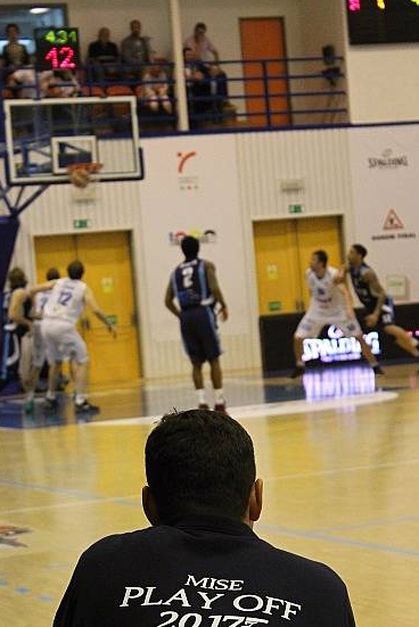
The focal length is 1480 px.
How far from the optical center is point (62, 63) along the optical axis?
2372cm

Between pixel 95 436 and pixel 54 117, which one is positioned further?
pixel 54 117

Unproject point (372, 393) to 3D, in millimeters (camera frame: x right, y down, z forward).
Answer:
(1876, 916, 17024)

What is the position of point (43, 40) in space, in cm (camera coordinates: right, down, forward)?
(-263, -433, 2358)

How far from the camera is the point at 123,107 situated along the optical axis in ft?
82.9

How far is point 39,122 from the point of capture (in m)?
21.2

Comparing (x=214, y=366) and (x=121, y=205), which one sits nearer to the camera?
(x=214, y=366)

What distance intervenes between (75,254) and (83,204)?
0.90 metres

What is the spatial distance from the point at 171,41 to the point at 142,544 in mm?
25203

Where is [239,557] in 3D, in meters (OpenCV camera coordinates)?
(0.05, 0.41, 2.47)

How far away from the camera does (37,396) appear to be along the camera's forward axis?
2147cm

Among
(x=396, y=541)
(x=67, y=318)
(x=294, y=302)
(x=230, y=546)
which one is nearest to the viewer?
(x=230, y=546)

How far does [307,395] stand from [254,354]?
853 cm

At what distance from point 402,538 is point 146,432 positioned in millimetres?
6967

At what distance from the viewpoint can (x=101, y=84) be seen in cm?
2512

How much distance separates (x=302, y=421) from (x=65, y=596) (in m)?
11.7

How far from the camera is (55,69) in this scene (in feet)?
78.8

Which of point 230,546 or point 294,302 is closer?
point 230,546

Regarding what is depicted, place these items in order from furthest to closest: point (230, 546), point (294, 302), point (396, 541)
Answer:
point (294, 302) → point (396, 541) → point (230, 546)

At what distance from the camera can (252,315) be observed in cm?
2607

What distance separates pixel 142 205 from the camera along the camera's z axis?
82.8ft

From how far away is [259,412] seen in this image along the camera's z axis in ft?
51.5

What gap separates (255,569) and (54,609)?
399 cm
